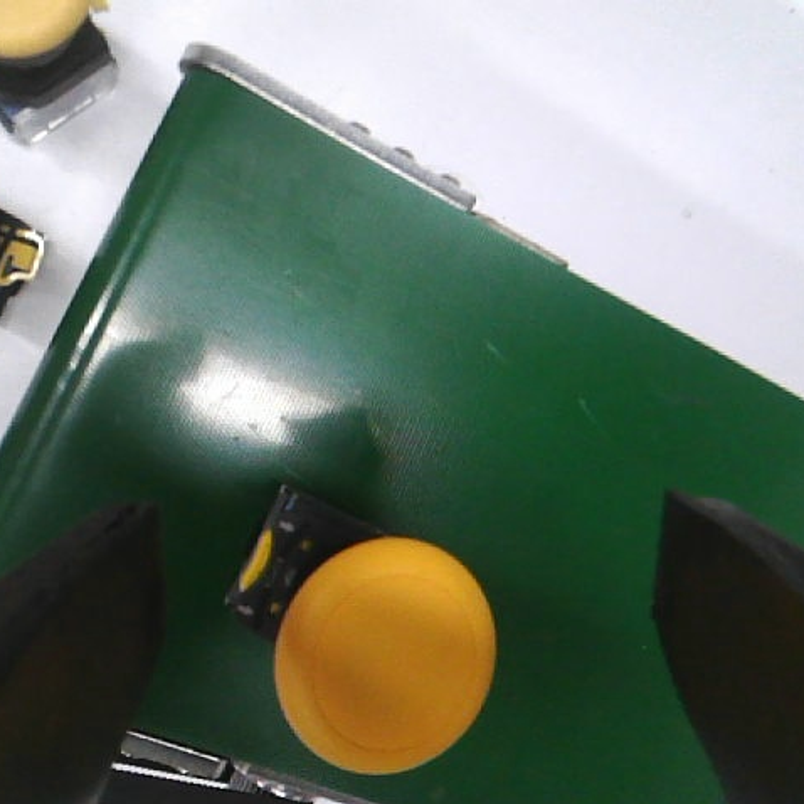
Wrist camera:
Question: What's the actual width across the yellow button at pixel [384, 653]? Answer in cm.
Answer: 4.0

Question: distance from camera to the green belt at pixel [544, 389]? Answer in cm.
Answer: 22.6

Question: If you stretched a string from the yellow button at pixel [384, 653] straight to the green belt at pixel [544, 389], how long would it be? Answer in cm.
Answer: 10.0

